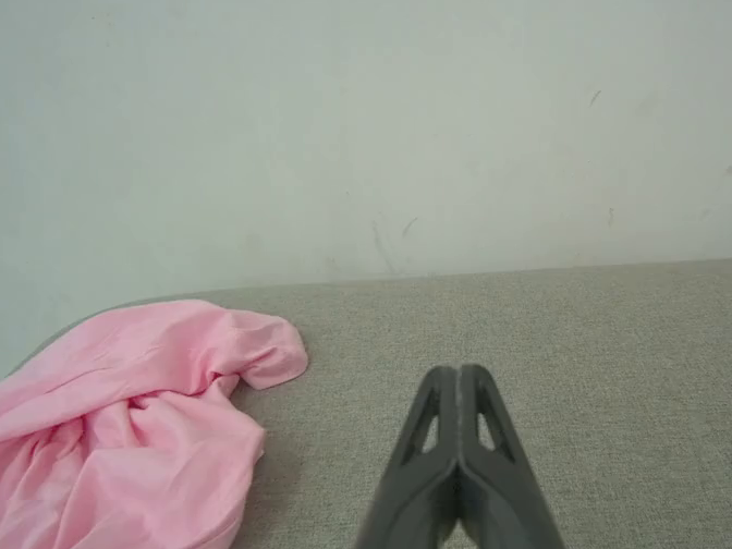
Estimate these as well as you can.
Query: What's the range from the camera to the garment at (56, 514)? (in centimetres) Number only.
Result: 28.1
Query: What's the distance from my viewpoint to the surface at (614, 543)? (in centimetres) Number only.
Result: 21.7
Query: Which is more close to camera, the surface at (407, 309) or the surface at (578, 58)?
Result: surface at (407, 309)
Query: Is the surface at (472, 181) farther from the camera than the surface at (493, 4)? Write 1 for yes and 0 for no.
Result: 1
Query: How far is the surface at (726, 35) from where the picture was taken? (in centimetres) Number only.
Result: 46.1
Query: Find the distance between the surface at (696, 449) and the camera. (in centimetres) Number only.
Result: 24.7
